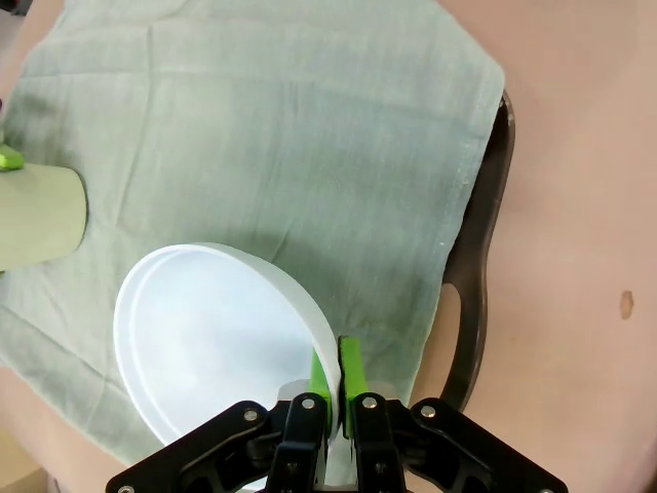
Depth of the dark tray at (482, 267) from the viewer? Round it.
about 15 cm

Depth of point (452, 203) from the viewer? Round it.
about 17 cm

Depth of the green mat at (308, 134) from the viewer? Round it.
about 19 cm

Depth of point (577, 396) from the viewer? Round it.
about 17 cm

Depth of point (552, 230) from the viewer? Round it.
about 17 cm

